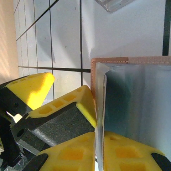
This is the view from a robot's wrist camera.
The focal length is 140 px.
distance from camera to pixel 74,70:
18.3 cm.
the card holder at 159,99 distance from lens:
8.0 cm.
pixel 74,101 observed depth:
11.7 cm.
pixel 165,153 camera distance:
8.2 cm.
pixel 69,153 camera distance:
7.2 cm.
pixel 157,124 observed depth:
8.3 cm.
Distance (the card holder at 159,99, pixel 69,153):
5.9 cm.
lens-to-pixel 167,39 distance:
8.0 cm.
